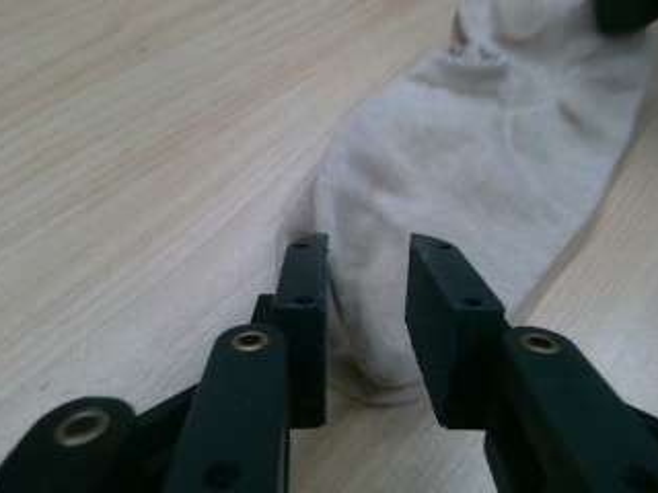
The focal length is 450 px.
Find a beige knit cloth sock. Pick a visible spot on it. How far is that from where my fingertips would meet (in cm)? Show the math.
Where the fingertips would meet: pixel (363, 276), depth: about 11.4 cm
Beige knit cloth sock: pixel (471, 159), depth: about 16.5 cm
Forward = object depth - fingertip depth = 16.5 - 11.4 = 5.1 cm
Right of the fingertips: about 4.5 cm
Down from the fingertips: about -4.0 cm
Straight-line distance = sqrt(forward^2 + right^2 + down^2) = sqrt(5.1^2 + 4.5^2 + (-4.0)^2) = 7.9 cm
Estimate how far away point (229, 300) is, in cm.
14.0
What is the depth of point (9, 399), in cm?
12.3
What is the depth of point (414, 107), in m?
0.174
